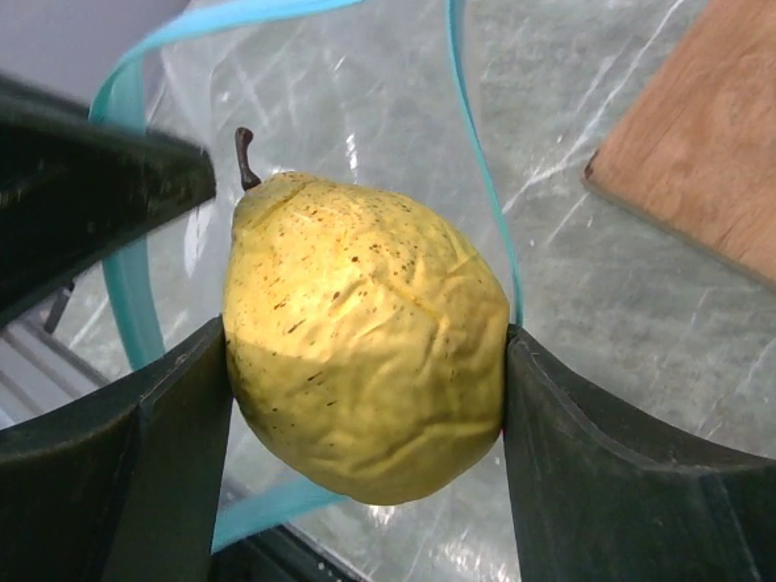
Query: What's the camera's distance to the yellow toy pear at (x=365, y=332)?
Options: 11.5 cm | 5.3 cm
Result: 11.5 cm
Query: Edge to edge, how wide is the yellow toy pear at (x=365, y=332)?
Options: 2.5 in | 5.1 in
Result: 2.5 in
